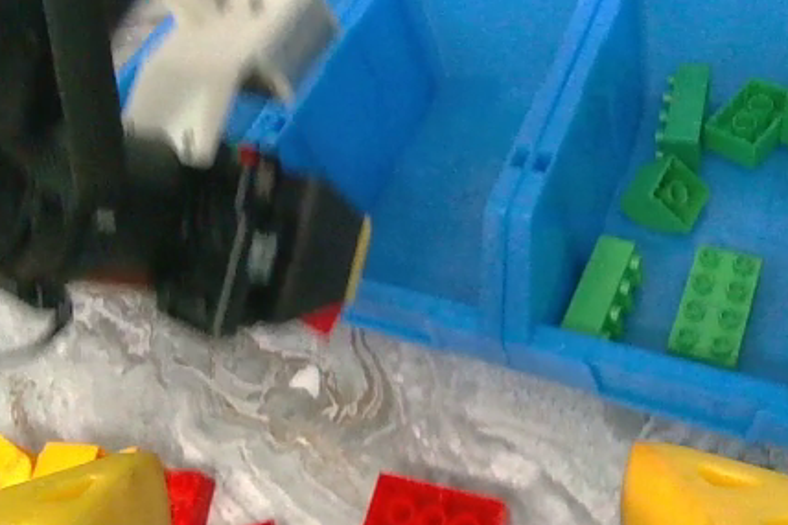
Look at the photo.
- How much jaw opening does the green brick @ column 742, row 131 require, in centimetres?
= 3.5
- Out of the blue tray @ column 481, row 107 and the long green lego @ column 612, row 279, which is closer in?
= long green lego
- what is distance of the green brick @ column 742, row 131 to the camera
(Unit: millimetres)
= 413
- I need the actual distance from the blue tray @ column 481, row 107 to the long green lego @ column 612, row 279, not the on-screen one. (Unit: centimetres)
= 19.2
